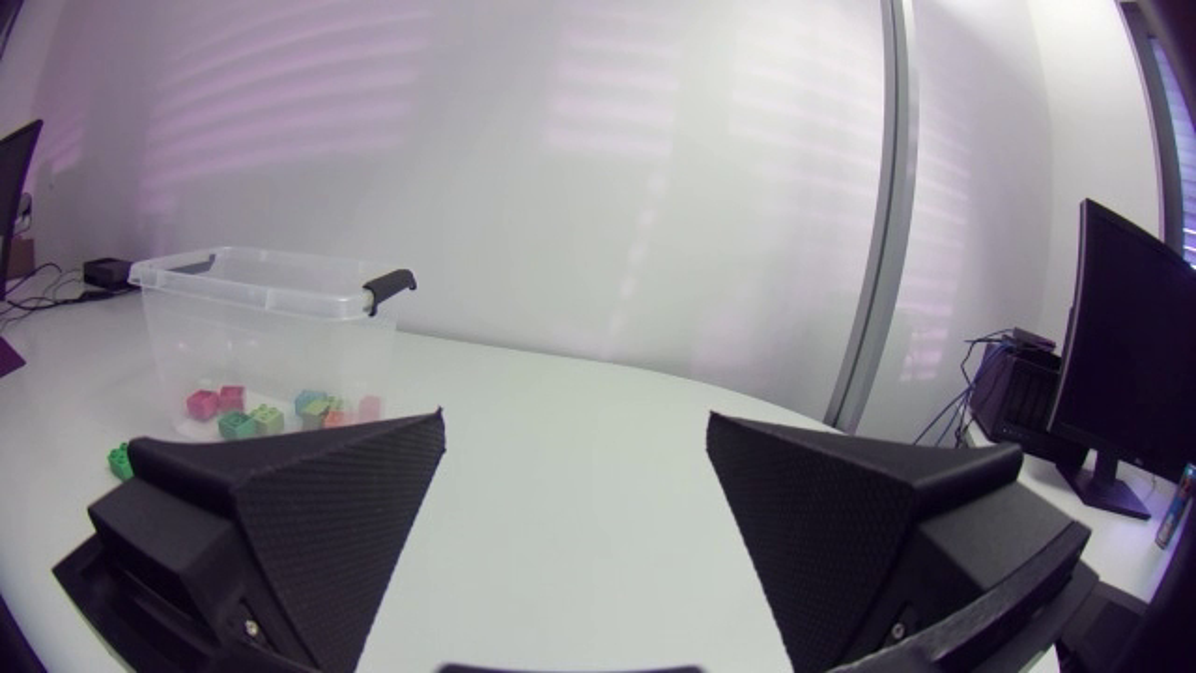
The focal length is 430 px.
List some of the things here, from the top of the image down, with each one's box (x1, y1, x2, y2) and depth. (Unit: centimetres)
1. clear plastic storage box: [129, 247, 415, 441], 26.4 cm
2. red toy block: [219, 385, 245, 413], 28.4 cm
3. green toy block: [299, 398, 329, 430], 28.8 cm
4. green toy block: [250, 404, 284, 436], 29.3 cm
5. green toy block: [219, 411, 256, 439], 29.1 cm

